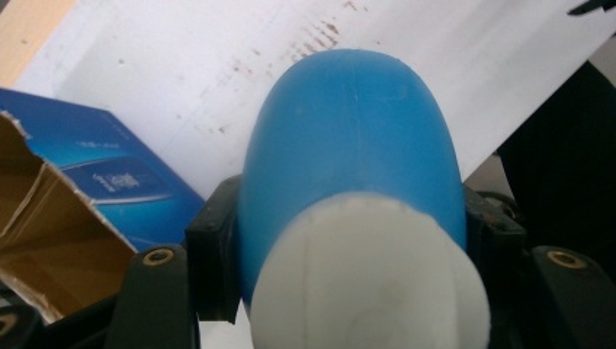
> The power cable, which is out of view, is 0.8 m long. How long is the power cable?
The power cable is 0.8 m long.
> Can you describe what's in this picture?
A rounded blue object with a white end sits between black gripper fingers, above a scuffed white surface with an open blue cardboard box to the left.
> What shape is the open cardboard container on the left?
Box-shaped, with flat sides
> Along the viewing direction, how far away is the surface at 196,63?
About 39.0 cm.
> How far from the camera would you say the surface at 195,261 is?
About 7.4 cm.
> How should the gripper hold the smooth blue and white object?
Grip it evenly on both sides with gentle, steady pressure so it doesn't slip.
